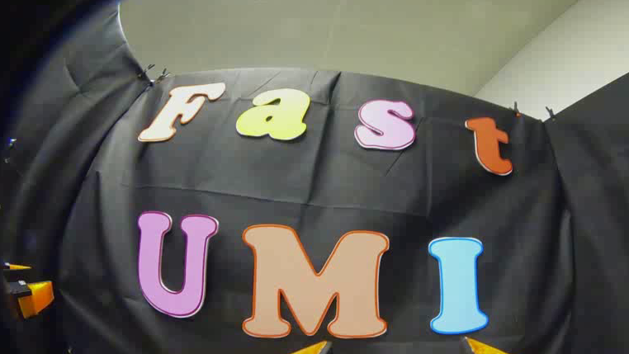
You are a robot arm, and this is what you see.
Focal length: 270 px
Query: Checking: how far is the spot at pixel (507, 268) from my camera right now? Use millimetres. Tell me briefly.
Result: About 589 millimetres from the camera.
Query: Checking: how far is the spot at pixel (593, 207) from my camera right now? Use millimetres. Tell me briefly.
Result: About 570 millimetres from the camera.
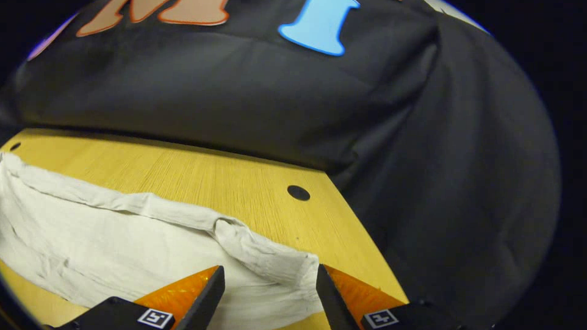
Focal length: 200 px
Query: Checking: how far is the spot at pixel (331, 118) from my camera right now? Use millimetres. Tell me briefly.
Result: About 525 millimetres from the camera.
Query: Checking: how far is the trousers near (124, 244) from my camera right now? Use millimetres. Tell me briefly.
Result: About 146 millimetres from the camera.
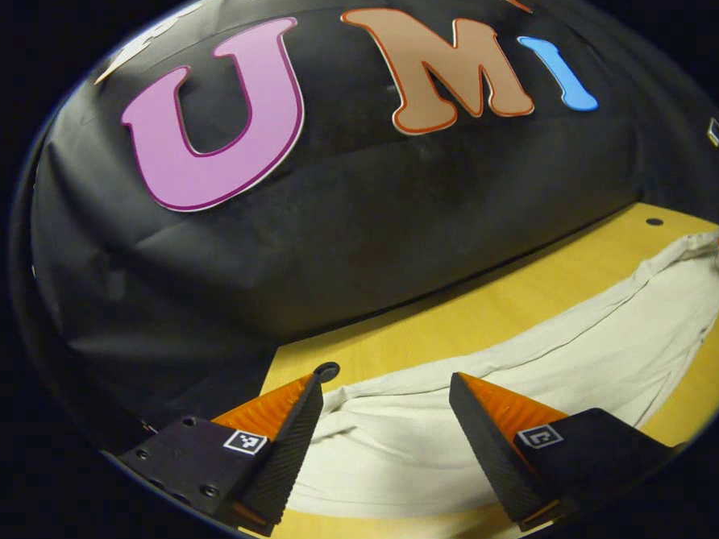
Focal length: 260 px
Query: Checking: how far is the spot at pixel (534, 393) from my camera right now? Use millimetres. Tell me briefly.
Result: About 198 millimetres from the camera.
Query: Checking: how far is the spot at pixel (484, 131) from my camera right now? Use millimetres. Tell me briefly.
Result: About 348 millimetres from the camera.
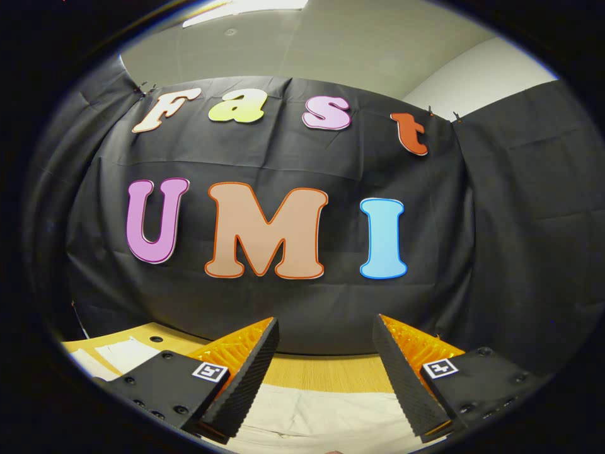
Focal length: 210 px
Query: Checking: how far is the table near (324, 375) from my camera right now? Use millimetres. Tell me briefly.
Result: About 510 millimetres from the camera.
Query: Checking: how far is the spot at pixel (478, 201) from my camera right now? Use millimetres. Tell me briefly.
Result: About 716 millimetres from the camera.
